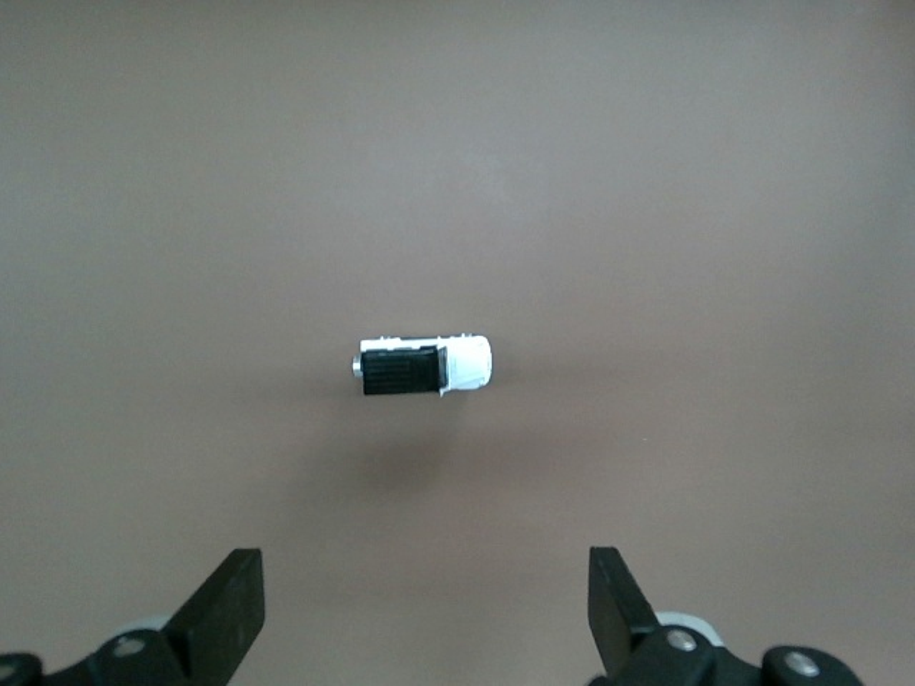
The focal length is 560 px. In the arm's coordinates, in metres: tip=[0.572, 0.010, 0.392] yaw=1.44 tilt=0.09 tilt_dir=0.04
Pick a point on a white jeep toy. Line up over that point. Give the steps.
White jeep toy: at (425, 365)
Where the gripper would land: (445, 349)
Gap right in the image ≈ -0.019 m
Gap up in the image ≈ -0.012 m
Image right, in the arm's axes = (cos(yaw), sin(yaw)) = (cos(1.44), sin(1.44)) = (0.130, 0.991)
Image up, in the arm's axes = (-sin(yaw), cos(yaw)) = (-0.991, 0.130)
Move = gap right × image right + gap up × image up = -0.019 × (0.130, 0.991) + (-0.012) × (-0.991, 0.130) = (0.009, -0.020) m
Target = tip + move = (0.572, 0.010) + (0.009, -0.020) = (0.581, -0.010) m
Distance to move = √(0.009² + (-0.020)²) = 0.022 m
Lined up already (within 0.02 m)? 0.022 ≥ 0.02, so no
